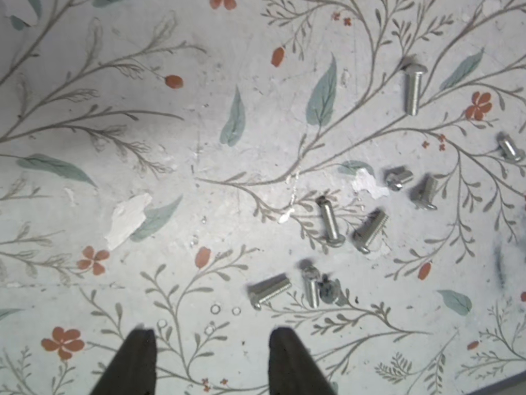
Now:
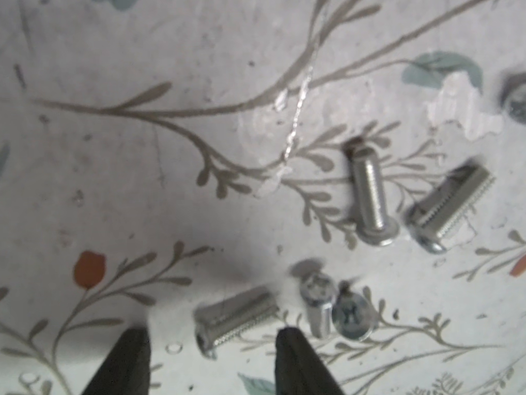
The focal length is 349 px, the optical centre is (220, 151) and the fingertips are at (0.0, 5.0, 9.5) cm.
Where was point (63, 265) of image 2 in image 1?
[191, 254]
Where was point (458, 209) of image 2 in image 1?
[376, 233]
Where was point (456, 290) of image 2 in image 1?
[389, 286]
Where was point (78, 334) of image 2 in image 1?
[191, 296]
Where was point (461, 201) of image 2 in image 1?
[376, 228]
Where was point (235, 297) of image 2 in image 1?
[269, 279]
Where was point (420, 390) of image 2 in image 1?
[383, 366]
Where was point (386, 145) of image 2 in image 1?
[335, 200]
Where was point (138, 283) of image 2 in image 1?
[223, 266]
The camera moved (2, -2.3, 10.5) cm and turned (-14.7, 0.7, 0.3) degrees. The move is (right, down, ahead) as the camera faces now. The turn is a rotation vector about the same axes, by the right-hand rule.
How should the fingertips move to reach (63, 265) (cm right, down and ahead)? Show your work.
Same point in image 1: (191, 254)
Lens distortion: small
With the camera's turn undone = (191, 254) rotated by (14.7, -0.7, -0.3) degrees = (188, 162)
Parallax in x = 188 - 63 = 125 px
Pixels from centre = 188 - 220 = -32 px
Depth = (focal length * move right - pixels from centre * move ahead) / parallax = (349 * 2 - (-32) * 10.5) / 125 = (698 - (-336)) / 125 = 1034 / 125 = 8.3 cm
Right of the camera ~ -3.7 cm
Down from the camera ~ 2.5 cm
From the fingertips = (right, down, depth) - fingertips = (-3.7, 2.5, 8.3) - (0.0, 5.0, 9.5) = (-3.7, -2.5, -1.2) cm
Between the fingers? no
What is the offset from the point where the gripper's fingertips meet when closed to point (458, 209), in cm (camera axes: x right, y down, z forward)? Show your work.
Same point in image 1: (376, 233)
Lens distortion: small
With the camera's turn undone = (376, 233) rotated by (14.7, -0.7, -0.3) degrees = (367, 141)
Parallax in x = 367 - 458 = -91 px
Pixels from centre = 367 - 220 = 147 px
Depth = (focal length * move right - pixels from centre * move ahead) / parallax = (349 * 2 - 147 * 10.5) / (-91) = (698 - 1543.5) / (-91) = -845.5 / (-91) = 9.3 cm
Right of the camera ~ 6.4 cm
Down from the camera ~ 1.4 cm
From the fingertips = (right, down, depth) - fingertips = (6.4, 1.4, 9.3) - (0.0, 5.0, 9.5) = (6.4, -3.6, -0.2) cm
Between the fingers? no
